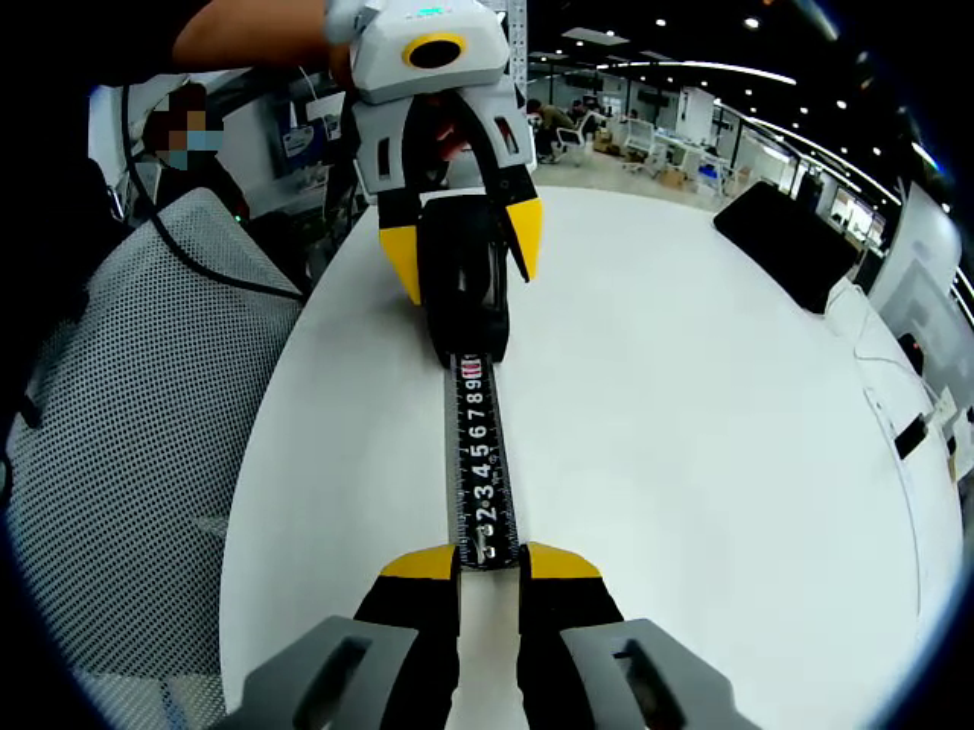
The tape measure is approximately 2.3 cm in width.
